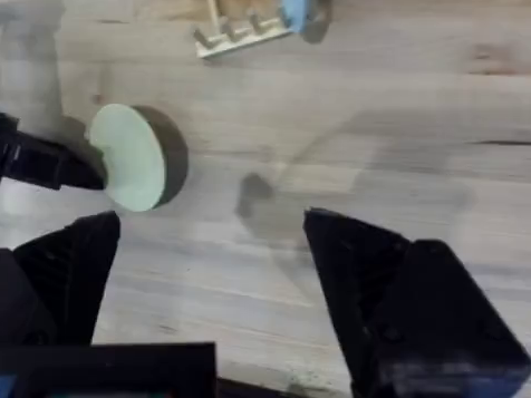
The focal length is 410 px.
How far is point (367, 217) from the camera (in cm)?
39.3
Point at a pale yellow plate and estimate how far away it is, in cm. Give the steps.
Pixel: (123, 137)
Endpoints: (112, 103), (146, 210)
Apparent size = √((146 − 112)² + (210 − 103)²) = 112 px
Actual size ≈ 11.9 cm
Distance from the camera = focal length × actual size / apparent size = 410 × 11.9 / 112 = 43.6 cm
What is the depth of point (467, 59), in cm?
36.0
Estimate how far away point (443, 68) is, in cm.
36.5
